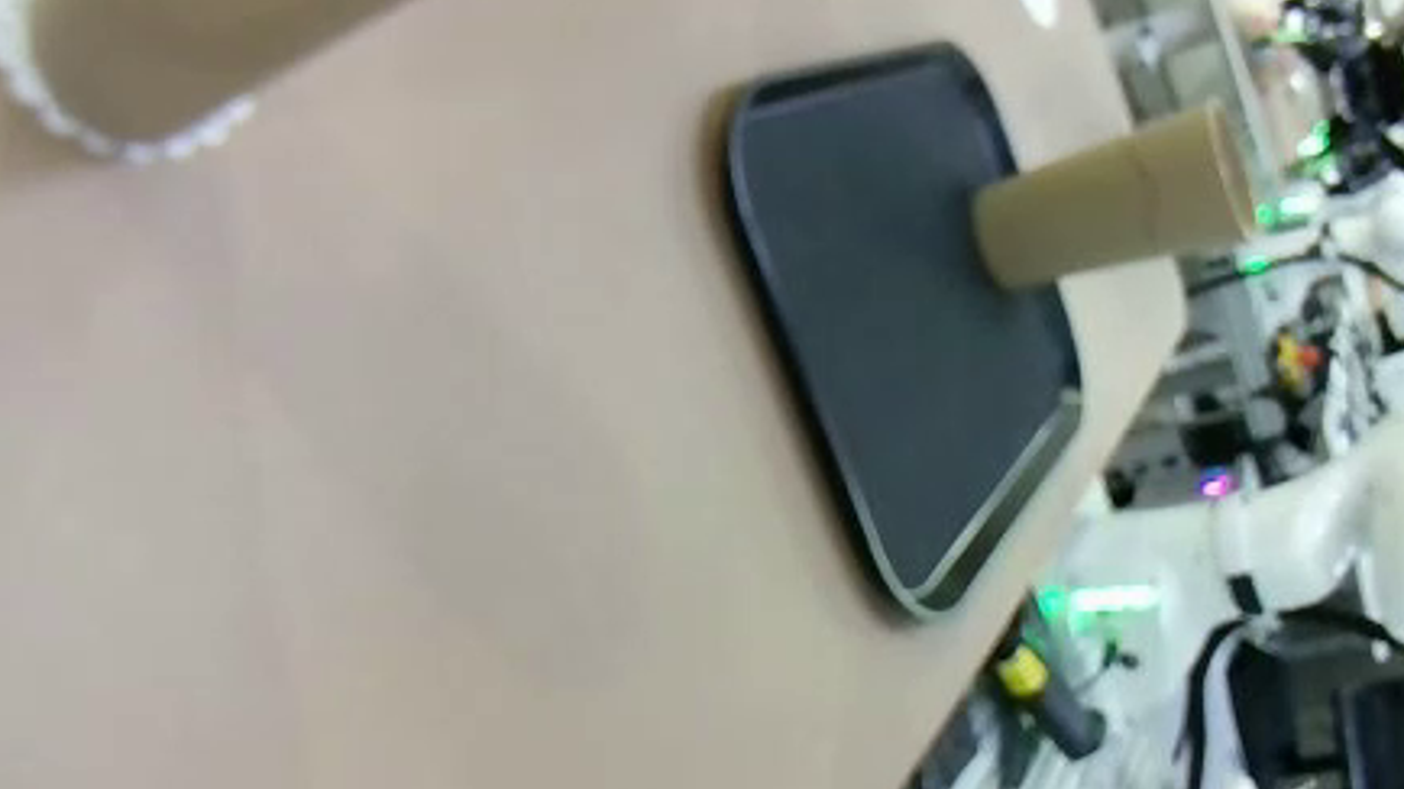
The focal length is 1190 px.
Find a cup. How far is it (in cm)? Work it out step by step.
Position in the image: (1162, 189)
Edge pixels: (1100, 147), (1122, 258)
Size in the image = √((1122 − 1100)² + (258 − 147)²) = 113 px
Actual size ≈ 6.6 cm
Depth = focal length × actual size / size in the image = 1190 × 6.6 / 113 = 69.5 cm
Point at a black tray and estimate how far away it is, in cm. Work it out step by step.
Position in the image: (933, 379)
Edge pixels: (831, 67), (995, 544)
Size in the image = √((995 − 831)² + (544 − 67)²) = 504 px
Actual size ≈ 26.2 cm
Depth = focal length × actual size / size in the image = 1190 × 26.2 / 504 = 61.9 cm
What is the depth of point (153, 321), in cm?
25.5
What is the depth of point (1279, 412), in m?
2.426
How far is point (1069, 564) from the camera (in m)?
1.095
